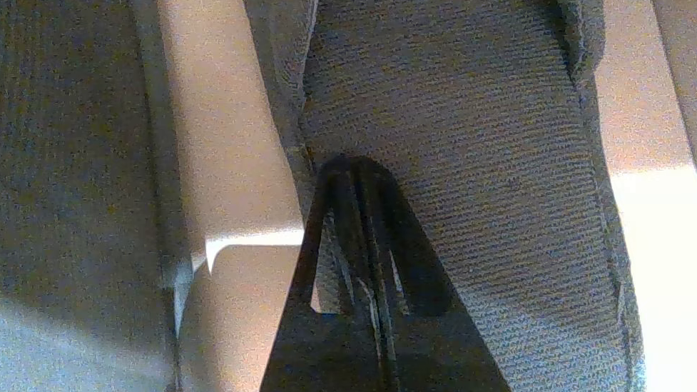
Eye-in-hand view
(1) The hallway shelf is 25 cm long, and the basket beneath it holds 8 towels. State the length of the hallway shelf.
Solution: 25 cm
(2) depth of the surface at [479, 76]
(Unit: centimetres) Reply in plain English.
Solution: Estimated at 14.7 centimeters.
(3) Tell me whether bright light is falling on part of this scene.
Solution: Yes, it is.
(4) How far off is the spot at [466, 145] from whoever took this picture, in centimetres? Reply in plain English.
Solution: Estimated at 14.1 centimeters.
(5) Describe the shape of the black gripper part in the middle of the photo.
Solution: It is a tapered wedge that narrows to a rounded tip.
(6) Tell me the distance from the viewpoint to the surface at [388, 6]. (Unit: centimetres) Reply in plain English.
Solution: Its depth is about 14.3 centimeters.
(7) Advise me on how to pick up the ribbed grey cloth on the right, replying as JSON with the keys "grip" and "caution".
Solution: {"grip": "pinch a raised fold or edge of the cloth", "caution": "lift slowly so the cloth doesn't slip or snag"}
